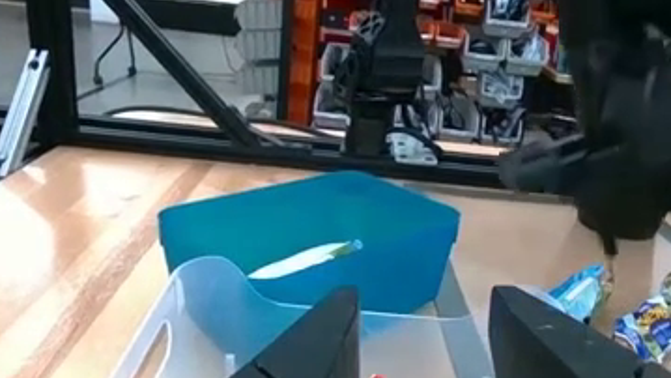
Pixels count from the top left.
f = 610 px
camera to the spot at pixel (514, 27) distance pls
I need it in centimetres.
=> Roughly 199.4 centimetres.
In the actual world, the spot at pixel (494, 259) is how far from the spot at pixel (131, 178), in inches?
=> Roughly 14.4 inches.
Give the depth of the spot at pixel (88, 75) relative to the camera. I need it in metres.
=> Roughly 3.644 metres.
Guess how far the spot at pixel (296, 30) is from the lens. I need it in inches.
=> Roughly 94.4 inches.
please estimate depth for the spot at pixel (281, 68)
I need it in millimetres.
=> Roughly 2434 millimetres.
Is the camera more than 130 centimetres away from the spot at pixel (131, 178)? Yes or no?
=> No.
